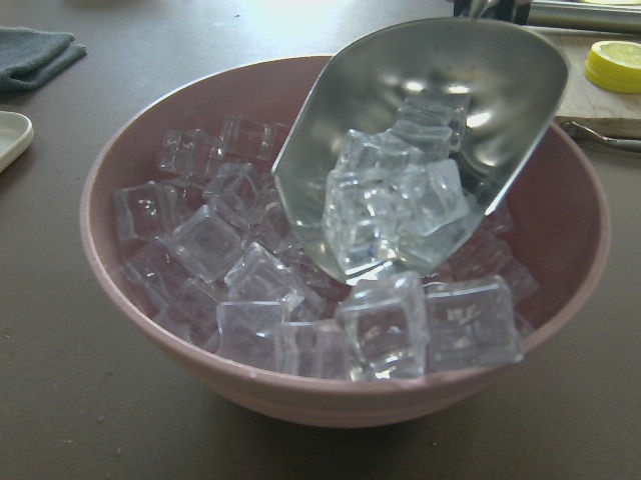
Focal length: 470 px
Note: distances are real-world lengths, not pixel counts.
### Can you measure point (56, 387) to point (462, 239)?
approx 20.0 cm

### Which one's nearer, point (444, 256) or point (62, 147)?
Point (444, 256), I think.

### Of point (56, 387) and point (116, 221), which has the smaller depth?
Closer: point (116, 221)

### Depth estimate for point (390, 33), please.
21.4 cm.

